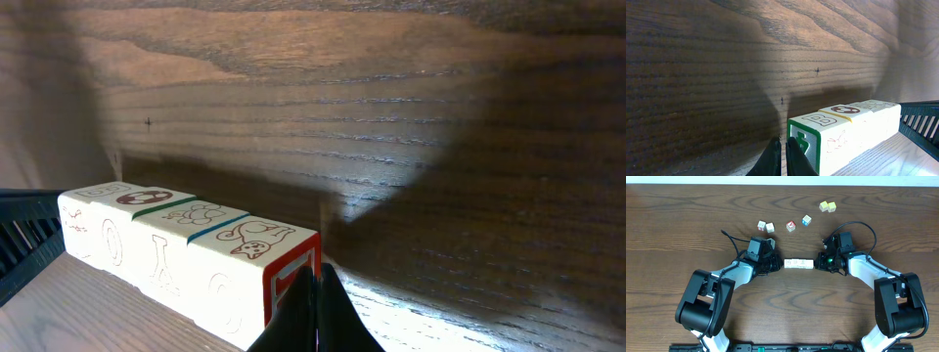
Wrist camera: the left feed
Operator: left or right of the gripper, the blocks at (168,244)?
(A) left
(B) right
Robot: (A) left
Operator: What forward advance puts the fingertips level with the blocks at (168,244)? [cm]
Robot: 1.1 centimetres.
